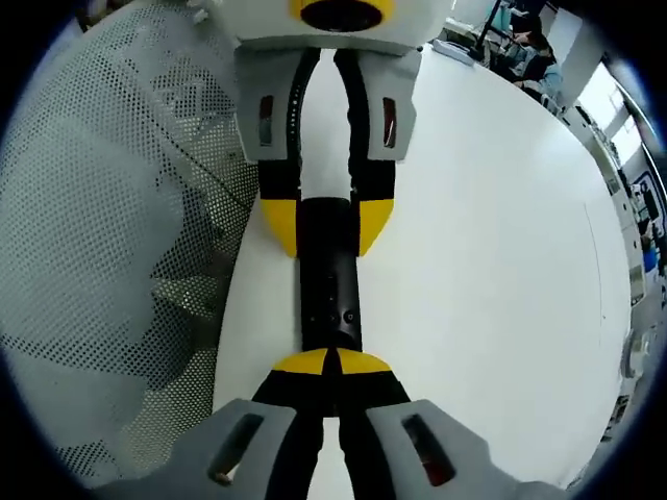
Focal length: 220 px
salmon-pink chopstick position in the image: No salmon-pink chopstick visible.
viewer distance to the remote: 13.6 cm.
